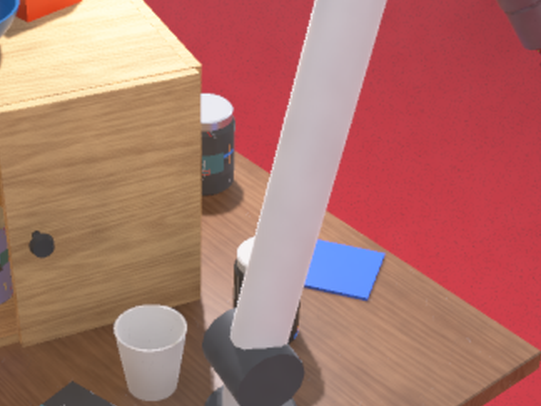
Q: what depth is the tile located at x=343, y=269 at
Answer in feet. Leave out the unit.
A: 5.0
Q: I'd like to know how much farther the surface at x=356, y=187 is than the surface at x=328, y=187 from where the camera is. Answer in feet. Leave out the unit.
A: 5.9
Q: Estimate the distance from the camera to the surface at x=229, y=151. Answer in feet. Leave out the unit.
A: 5.3
